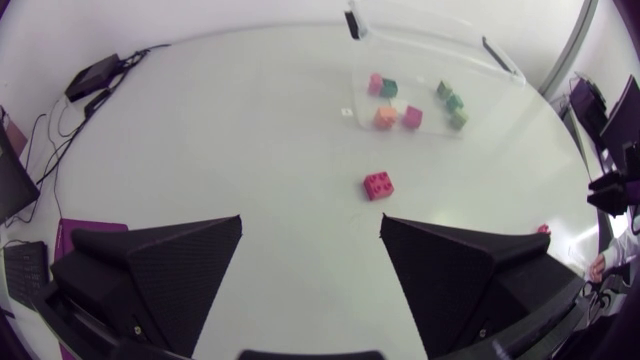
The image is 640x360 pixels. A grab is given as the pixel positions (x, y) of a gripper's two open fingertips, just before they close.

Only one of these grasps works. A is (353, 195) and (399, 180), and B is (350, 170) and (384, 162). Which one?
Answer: A

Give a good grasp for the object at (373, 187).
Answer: [[359, 192], [394, 183]]

